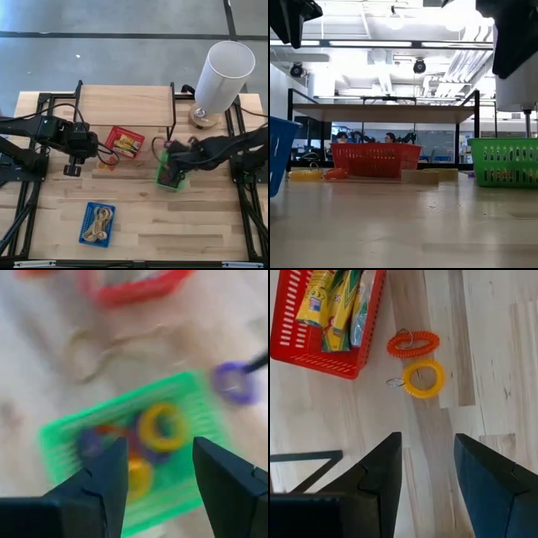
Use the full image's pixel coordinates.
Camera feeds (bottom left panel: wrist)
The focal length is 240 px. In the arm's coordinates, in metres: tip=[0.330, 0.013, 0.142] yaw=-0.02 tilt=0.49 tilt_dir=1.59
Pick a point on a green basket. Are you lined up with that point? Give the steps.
Green basket: at (135, 448)
Spot straight below the gripper: (155, 439)
Error right in the picture ≈ -0.022 m
Error up in the picture ≈ -0.010 m
Picture right, in the arm's axes = (cos(yaw), sin(yaw)) = (cos(-0.02), sin(-0.02)) = (1.000, -0.020)
Picture up, in the arm's axes = (-sin(yaw), cos(yaw)) = (0.020, 1.000)
Move = error right × picture right + error up × picture up = -0.022 × (1.000, -0.020) + (-0.010) × (0.020, 1.000) = (-0.022, -0.010) m
Goal = tip + move = (0.330, 0.013) + (-0.022, -0.010) = (0.308, 0.003) m
Distance to move = √((-0.022)² + (-0.010)²) = 0.024 m
Lined up (within 0.02 m)? 0.024 ≥ 0.02, so no
